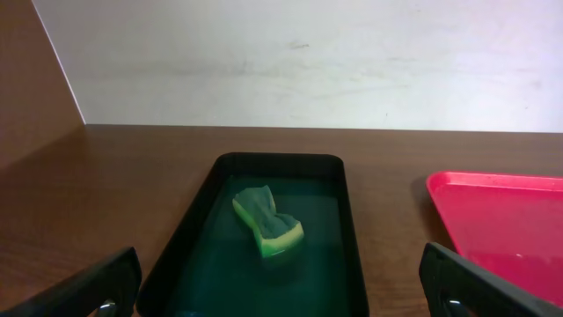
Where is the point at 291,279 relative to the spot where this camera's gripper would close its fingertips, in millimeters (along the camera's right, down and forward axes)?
(11, 90, 197)

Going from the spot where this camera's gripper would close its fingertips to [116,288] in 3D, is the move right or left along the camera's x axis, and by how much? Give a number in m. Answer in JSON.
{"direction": "left", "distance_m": 0.047}

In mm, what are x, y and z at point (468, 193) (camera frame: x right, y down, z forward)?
(268, 49, 407)

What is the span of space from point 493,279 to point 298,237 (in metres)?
0.268

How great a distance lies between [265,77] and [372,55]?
213 mm

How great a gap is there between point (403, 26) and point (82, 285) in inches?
22.81

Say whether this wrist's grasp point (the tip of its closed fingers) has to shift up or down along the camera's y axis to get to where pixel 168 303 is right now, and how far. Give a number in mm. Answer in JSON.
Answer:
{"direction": "down", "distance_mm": 104}

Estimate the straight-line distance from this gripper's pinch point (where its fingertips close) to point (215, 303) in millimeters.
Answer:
214

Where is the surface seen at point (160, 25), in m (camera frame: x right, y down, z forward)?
(-0.240, -0.262, 0.559)

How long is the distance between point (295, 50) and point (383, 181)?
0.298 meters

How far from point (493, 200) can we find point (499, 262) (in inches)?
4.82

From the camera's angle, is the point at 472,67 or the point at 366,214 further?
the point at 472,67

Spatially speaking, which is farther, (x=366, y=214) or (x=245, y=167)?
(x=245, y=167)

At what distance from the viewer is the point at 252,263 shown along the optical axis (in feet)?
1.022

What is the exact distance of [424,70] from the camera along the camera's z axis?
541 millimetres

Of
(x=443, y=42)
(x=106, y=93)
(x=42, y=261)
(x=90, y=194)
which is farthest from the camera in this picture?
(x=106, y=93)

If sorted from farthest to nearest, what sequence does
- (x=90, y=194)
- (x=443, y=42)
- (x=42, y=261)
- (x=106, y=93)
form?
(x=106, y=93) > (x=443, y=42) > (x=90, y=194) > (x=42, y=261)

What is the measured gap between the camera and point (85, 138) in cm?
62.5

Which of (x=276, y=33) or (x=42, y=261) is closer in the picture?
(x=42, y=261)

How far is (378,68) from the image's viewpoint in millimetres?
549

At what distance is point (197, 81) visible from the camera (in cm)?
60.7

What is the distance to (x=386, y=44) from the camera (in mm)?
526

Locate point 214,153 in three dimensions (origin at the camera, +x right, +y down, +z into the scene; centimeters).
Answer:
(-12.9, -1.0, 54.4)

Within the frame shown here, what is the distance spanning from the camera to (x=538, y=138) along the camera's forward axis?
55.2 cm

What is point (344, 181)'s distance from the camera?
0.390m

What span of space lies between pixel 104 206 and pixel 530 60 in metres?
0.758

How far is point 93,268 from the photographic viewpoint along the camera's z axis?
0.076 m
